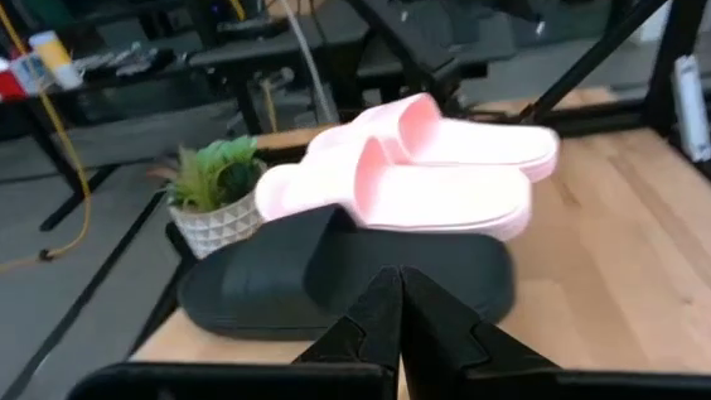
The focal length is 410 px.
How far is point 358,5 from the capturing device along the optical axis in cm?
67.7

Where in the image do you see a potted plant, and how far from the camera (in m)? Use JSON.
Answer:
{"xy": [216, 196], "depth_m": 0.494}

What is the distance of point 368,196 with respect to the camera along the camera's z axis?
0.334 meters

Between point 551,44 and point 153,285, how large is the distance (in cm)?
337.3

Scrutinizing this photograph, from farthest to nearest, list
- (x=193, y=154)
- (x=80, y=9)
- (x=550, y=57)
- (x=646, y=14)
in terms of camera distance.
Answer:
(x=80, y=9), (x=550, y=57), (x=646, y=14), (x=193, y=154)

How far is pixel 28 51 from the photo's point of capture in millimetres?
2133

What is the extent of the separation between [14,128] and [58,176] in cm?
122.8

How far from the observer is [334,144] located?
40.1 centimetres

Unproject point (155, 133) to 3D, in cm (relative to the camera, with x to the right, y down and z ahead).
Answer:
(-175.6, -58.5, 362.0)

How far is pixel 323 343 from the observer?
6.3cm

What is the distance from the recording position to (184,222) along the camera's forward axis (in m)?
0.501

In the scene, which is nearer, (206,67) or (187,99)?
(206,67)

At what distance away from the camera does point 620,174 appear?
0.591m

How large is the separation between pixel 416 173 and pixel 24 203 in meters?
3.607

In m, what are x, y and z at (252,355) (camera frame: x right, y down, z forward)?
(-0.071, 0.108, 0.280)

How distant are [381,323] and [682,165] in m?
0.699

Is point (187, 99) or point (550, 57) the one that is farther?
point (187, 99)

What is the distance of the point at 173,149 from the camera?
3.281 meters
